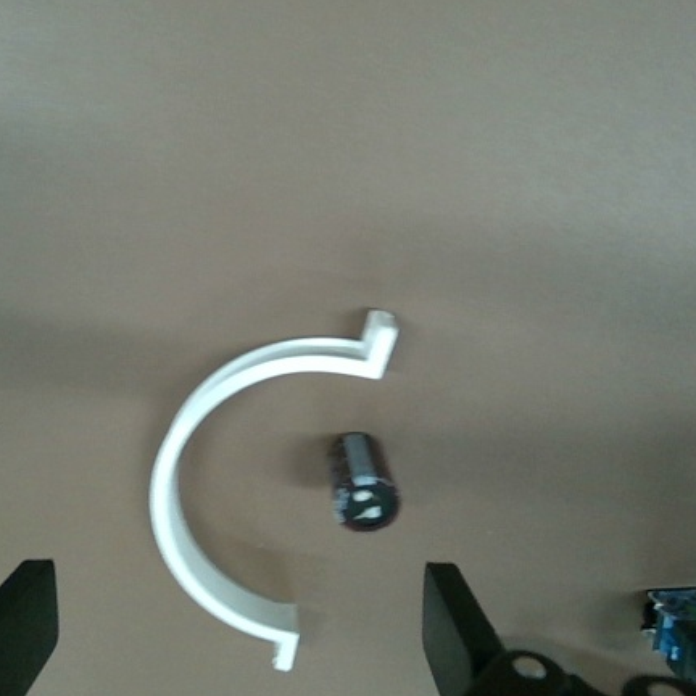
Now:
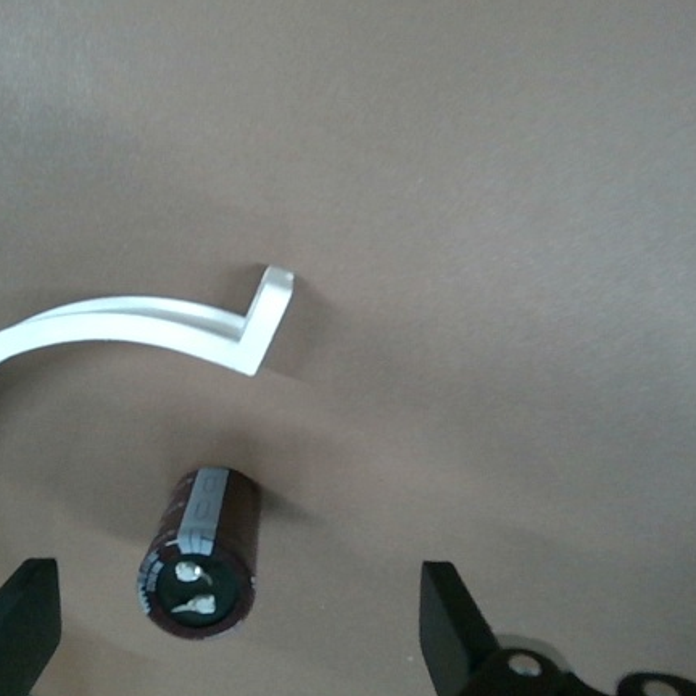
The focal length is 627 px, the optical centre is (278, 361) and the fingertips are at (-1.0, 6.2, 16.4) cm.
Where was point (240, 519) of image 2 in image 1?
[382, 460]
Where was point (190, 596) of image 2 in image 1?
[364, 509]
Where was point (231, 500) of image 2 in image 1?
[373, 451]
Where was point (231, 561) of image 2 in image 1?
[386, 485]
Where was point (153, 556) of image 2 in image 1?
[342, 490]
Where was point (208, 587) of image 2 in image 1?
[376, 502]
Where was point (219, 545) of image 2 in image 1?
[379, 477]
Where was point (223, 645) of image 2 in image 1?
[386, 534]
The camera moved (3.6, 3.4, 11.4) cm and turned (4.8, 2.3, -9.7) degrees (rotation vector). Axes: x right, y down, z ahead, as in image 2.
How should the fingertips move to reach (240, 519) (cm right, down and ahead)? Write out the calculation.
Match in image 1: (382, 460)
Lens distortion: small
With the camera's turn undone = (382, 460) rotated by (-4.8, -2.3, 9.7) degrees = (335, 528)
Disparity in x = 335 - 240 = 95 px
Pixels from centre = 335 - 278 = 57 px
Depth = (focal length * move right - pixels from centre * move ahead) / disparity = (627 * 3.6 - 57 * 11.4) / 95 = (2257.2 - 649.8) / 95 = 1607.4 / 95 = 16.9 cm
Right of the camera = (x - centre x) * depth / focal length = (240 - 278) * 16.9 / 627 = -1.0 cm
Down from the camera = (y - centre y) * depth / focal length = (519 - 361) * 16.9 / 627 = 4.3 cm
Offset = (right, down, depth) - fingertips = (-1.0, 4.3, 16.9) - (-1.0, 6.2, 16.4) = (0.0, -1.9, 0.5) cm
If I closed now, would that point be between the fingertips? no
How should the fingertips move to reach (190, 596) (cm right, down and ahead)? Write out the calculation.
Match in image 1: (364, 509)
Lens distortion: small
With the camera's turn undone = (364, 509) rotated by (-4.8, -2.3, 9.7) degrees = (309, 575)
Disparity in x = 309 - 190 = 119 px
Pixels from centre = 309 - 278 = 31 px
Depth = (focal length * move right - pixels from centre * move ahead) / disparity = (627 * 3.6 - 31 * 11.4) / 119 = (2257.2 - 353.4) / 119 = 1903.8 / 119 = 16.0 cm
Right of the camera = (x - centre x) * depth / focal length = (190 - 278) * 16.0 / 627 = -2.2 cm
Down from the camera = (y - centre y) * depth / focal length = (596 - 361) * 16.0 / 627 = 6.0 cm
Offset = (right, down, depth) - fingertips = (-2.2, 6.0, 16.0) - (-1.0, 6.2, 16.4) = (-1.2, -0.2, -0.4) cm
If I closed now, would that point be between the fingertips? yes
